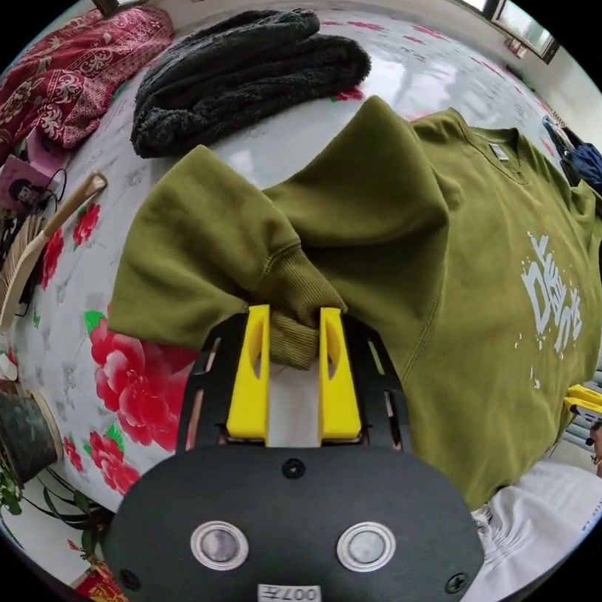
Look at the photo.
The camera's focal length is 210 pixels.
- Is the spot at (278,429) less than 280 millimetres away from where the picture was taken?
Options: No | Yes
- Yes
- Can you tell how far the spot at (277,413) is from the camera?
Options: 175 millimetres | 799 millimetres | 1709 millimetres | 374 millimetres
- 175 millimetres
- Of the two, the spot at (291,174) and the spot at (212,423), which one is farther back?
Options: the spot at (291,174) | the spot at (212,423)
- the spot at (291,174)
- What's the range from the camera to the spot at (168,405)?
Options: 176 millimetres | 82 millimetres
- 176 millimetres
